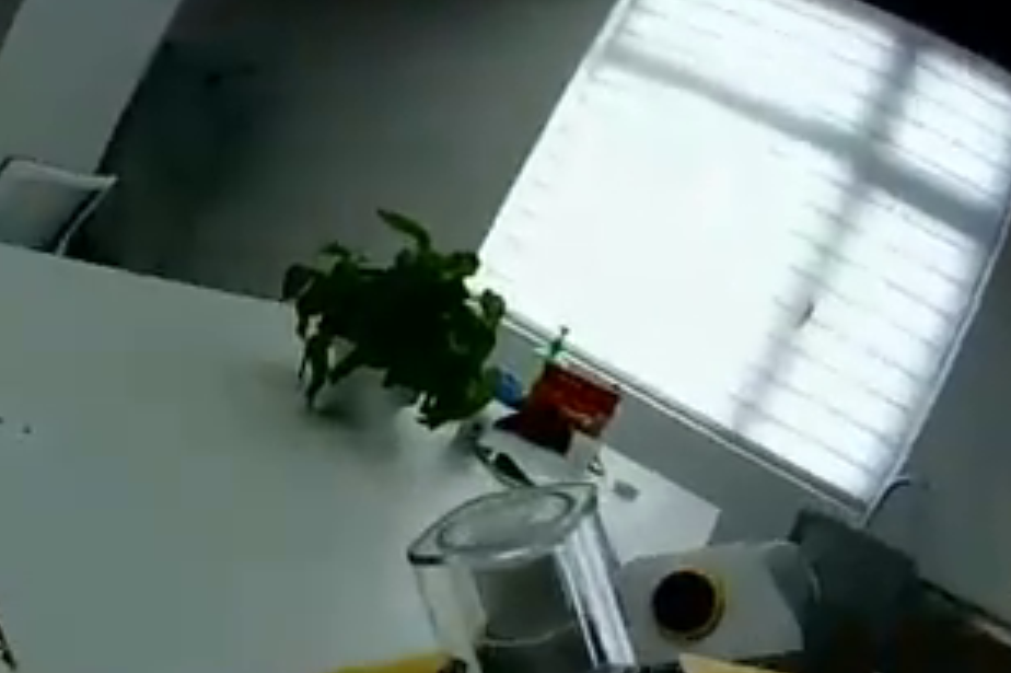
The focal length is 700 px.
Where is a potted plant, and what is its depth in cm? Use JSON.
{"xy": [405, 326], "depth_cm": 103.1}
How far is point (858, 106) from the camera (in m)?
2.388
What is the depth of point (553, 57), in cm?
271.2
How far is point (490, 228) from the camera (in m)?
2.717
